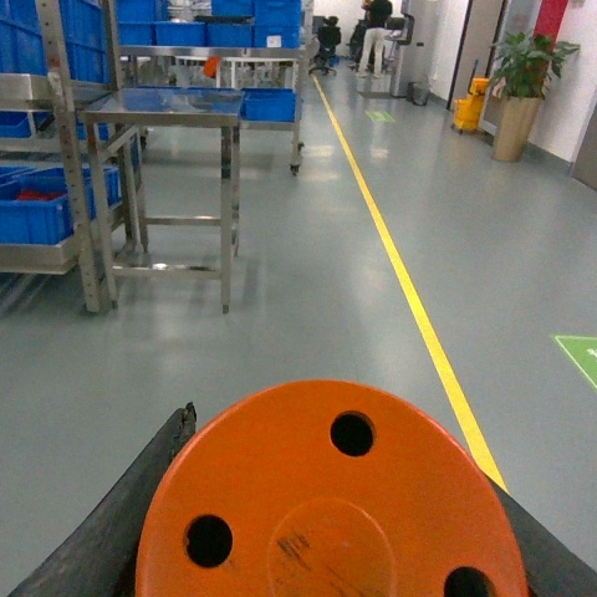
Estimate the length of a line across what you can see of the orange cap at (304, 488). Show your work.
Actual size ≈ 4.5 cm
Edge pixels: (157, 488), (493, 488)
Size in pixels = 493 − 157 = 336 px
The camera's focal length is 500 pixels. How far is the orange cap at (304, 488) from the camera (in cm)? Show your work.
Distance = focal length × actual size ÷ size in pixels = 500 × 4.5 ÷ 336 = 6.7 cm
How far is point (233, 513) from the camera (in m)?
0.065
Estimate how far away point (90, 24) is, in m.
2.004
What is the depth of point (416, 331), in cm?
199.0
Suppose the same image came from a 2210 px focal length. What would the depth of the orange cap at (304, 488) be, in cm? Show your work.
Distance = focal length × actual size ÷ size in pixels = 2210 × 4.5 ÷ 336 = 29.6 cm
